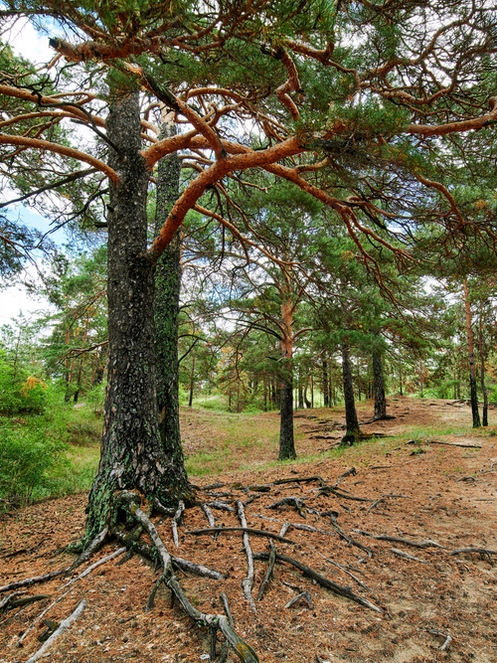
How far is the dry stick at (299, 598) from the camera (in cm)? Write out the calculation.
Endpoints: (284, 606), (313, 607)
True size ~ 22.8 cm
Apparent size = sqrt((313 - 284)**2 + (607 - 606)**2) = 29 px
Focal length ~ 360 px
Distance = focal length * true size / apparent size = 360 * 22.8 / 29 = 283.0 cm
